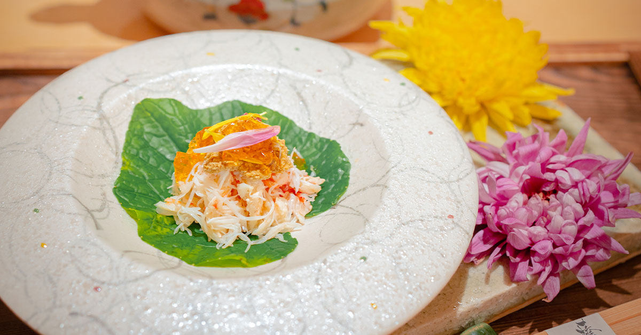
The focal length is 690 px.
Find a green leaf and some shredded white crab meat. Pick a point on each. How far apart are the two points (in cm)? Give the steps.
Green leaf: at (157, 169), depth ≈ 33.9 cm
Shredded white crab meat: at (240, 204), depth ≈ 30.9 cm
Difference in the image plane ≈ 4.7 cm
Depth difference = 33.9 - 30.9 = 3.0 cm
Straight-line distance = √(difference in the image plane² + depth difference²) = √(4.7² + 3.0²) = 5.6 cm
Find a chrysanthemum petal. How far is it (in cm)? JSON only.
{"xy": [579, 140], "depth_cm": 34.5}
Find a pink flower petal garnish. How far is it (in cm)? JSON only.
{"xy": [240, 140], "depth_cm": 29.7}
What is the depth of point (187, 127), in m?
0.354
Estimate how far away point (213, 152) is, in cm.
30.6
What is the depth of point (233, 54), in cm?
37.4
